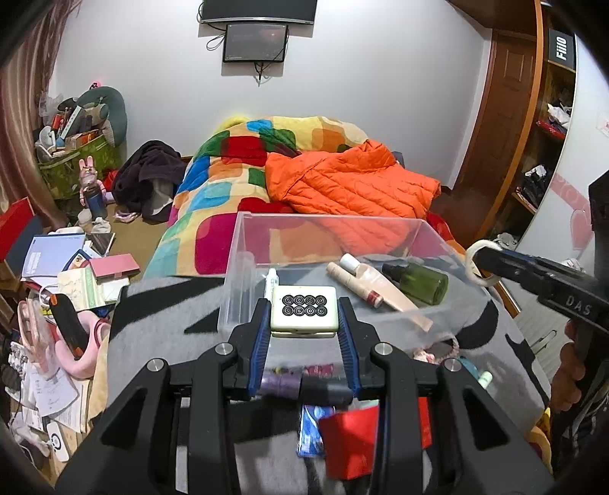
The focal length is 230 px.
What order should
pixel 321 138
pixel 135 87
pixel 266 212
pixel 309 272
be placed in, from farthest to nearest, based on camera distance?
pixel 135 87 → pixel 321 138 → pixel 266 212 → pixel 309 272

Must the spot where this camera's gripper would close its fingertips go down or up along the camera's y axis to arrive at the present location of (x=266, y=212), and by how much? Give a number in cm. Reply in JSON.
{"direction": "up", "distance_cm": 11.1}

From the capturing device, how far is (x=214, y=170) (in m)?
0.673

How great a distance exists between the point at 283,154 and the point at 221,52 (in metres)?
1.098

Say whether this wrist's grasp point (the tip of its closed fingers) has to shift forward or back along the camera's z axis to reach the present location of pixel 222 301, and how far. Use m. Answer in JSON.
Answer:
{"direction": "forward", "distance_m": 0.028}

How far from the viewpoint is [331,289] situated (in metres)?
0.121

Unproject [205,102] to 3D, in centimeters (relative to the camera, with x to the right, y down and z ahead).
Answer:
(-68.7, -98.8, 128.9)

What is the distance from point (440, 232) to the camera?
670mm

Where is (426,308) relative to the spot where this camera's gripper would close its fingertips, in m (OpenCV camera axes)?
(0.101, 0.018, 0.040)

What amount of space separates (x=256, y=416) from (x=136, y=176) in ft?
2.895

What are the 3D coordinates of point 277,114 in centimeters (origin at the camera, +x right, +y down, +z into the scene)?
(-19.4, -94.1, 148.1)

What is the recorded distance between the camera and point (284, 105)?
144.6 centimetres

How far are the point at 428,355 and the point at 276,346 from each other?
0.511ft

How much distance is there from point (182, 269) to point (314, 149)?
2.176ft

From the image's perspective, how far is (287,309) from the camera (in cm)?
11.2

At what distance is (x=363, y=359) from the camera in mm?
73

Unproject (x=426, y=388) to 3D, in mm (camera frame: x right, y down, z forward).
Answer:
(42, 49, 61)

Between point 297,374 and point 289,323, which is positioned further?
point 297,374

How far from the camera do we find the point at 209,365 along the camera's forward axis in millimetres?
65

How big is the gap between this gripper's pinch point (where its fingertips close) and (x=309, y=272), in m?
0.175

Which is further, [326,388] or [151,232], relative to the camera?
[151,232]

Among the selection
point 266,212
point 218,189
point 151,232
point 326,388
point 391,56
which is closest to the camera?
point 326,388

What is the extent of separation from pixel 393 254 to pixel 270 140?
0.642 metres

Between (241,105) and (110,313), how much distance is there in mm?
1491

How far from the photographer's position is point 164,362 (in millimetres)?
63

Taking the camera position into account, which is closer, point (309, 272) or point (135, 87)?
point (309, 272)

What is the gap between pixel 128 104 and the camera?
107.3cm
